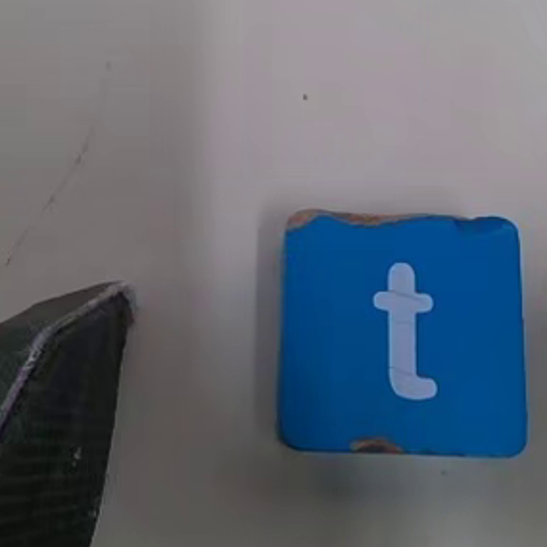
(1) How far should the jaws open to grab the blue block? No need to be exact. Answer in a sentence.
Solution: For the blue block, the width is 3 cm.
